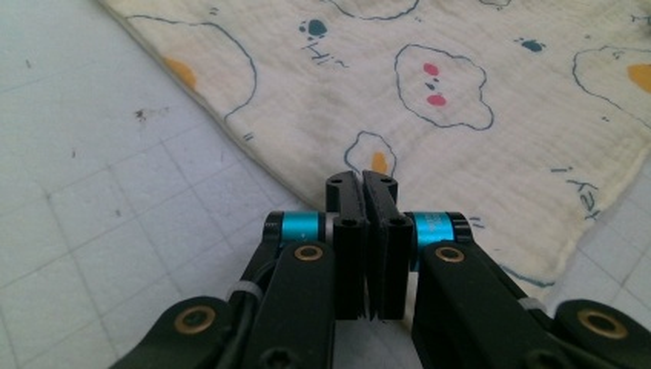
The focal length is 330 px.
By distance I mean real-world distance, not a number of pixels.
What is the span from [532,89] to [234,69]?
0.491ft

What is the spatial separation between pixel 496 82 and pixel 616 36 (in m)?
0.111

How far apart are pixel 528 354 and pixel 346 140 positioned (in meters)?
0.103

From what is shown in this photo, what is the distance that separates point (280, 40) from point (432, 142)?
0.300 ft

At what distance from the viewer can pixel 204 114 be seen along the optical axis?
137 millimetres

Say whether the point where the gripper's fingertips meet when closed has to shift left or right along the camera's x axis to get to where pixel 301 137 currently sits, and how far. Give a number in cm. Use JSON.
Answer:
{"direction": "left", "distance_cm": 1.9}

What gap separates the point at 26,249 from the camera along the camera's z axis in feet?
0.332

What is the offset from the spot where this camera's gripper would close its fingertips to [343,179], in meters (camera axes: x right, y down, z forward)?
(-0.004, -0.009, -0.014)

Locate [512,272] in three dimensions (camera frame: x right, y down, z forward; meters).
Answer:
(0.065, 0.031, 0.115)

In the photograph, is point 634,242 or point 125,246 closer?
point 125,246

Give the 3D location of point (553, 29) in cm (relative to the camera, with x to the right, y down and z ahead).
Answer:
(14.1, -9.6, 20.5)

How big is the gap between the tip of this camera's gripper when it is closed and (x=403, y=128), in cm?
5.1

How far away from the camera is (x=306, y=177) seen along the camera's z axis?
12.6 centimetres

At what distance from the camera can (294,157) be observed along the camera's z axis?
131mm

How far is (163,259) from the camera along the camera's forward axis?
104 mm

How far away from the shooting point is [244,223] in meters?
0.114

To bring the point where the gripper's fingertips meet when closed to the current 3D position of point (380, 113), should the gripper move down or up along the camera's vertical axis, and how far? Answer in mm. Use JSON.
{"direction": "up", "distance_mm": 39}

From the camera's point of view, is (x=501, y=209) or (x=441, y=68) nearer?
(x=501, y=209)

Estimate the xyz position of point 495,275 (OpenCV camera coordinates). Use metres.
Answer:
(0.032, 0.017, 0.063)

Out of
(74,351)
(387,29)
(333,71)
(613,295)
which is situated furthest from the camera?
(387,29)

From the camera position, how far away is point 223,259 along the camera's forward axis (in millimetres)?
107

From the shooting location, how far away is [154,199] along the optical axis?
11.5cm

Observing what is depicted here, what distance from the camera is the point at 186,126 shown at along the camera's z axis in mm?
133

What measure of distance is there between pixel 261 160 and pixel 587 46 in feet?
0.683

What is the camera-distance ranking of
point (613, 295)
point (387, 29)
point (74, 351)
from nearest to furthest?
point (74, 351) → point (613, 295) → point (387, 29)

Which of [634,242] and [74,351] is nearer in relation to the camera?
[74,351]

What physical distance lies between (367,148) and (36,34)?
0.523 ft
